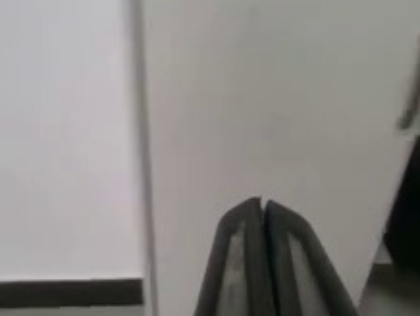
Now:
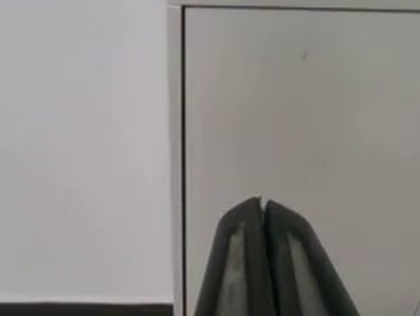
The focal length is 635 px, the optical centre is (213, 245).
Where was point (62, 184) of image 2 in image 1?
[33, 161]
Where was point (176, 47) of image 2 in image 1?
[132, 6]
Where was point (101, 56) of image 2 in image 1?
[66, 33]
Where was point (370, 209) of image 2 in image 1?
[322, 162]
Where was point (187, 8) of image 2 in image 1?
out of view
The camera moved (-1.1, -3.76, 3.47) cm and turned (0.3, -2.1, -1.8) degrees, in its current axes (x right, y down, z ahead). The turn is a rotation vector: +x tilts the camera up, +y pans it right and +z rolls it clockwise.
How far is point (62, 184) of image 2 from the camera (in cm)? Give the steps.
Same point in image 1: (33, 161)
Lens distortion: small
Without the rotation = (33, 161) rotated by (-0.3, 2.1, 1.8) degrees = (61, 160)
Shift in y = 160 - 184 = -24 px
Pixels from centre = 160 - 245 = -85 px
Depth = (focal length · move down - pixels from centre · move ahead) / shift = (635 · (-3.76) - (-85) · 3.47) / (-24) = (-2387.6 - (-294.95)) / (-24) = -2092.65 / (-24) = 87.2 cm
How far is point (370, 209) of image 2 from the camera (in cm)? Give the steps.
Same point in image 1: (322, 162)
Lens distortion: small
Without the rotation = (322, 162) rotated by (-0.3, 2.1, 1.8) degrees = (349, 169)
Shift in y = 169 - 209 = -40 px
Pixels from centre = 169 - 245 = -76 px
Depth = (focal length · move down - pixels from centre · move ahead) / shift = (635 · (-3.76) - (-76) · 3.47) / (-40) = (-2387.6 - (-263.72)) / (-40) = -2123.88 / (-40) = 53.1 cm
